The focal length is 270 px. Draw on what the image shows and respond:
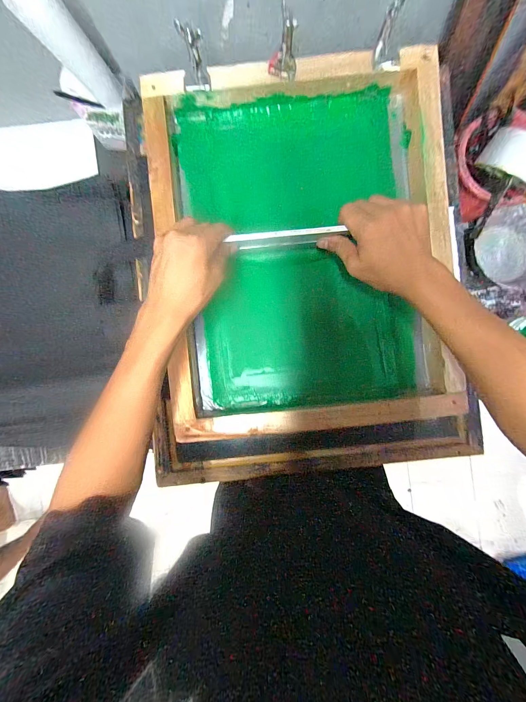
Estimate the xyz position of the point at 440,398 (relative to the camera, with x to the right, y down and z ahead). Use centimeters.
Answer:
(24.7, 6.6, 37.9)

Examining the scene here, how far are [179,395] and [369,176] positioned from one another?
0.430 metres

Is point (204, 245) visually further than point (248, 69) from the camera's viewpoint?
No

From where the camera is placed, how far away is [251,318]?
41.0 cm

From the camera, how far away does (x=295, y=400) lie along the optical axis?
1.338 feet

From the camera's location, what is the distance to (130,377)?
10.90 inches

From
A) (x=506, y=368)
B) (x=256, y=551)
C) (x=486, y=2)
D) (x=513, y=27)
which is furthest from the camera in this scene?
(x=513, y=27)

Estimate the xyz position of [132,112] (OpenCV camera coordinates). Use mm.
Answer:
(-199, -365, 416)

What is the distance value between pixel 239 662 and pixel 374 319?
17.25 inches

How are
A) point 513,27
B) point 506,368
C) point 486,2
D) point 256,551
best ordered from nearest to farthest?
point 506,368 < point 256,551 < point 486,2 < point 513,27

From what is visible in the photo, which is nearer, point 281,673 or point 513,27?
point 281,673

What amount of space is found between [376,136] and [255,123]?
0.182 m

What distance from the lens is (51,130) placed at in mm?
795

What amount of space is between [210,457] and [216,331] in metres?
0.195

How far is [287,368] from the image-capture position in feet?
1.355

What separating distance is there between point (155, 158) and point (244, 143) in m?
0.136

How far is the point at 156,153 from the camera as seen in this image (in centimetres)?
37.1

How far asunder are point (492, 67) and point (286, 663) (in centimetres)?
91.8

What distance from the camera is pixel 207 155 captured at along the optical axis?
411mm

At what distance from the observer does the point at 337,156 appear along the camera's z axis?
0.412m

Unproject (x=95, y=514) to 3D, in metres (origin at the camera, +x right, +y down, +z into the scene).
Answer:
(-0.157, 0.154, 0.255)

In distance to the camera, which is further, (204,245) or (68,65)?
(68,65)

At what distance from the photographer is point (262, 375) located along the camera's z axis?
41.5cm
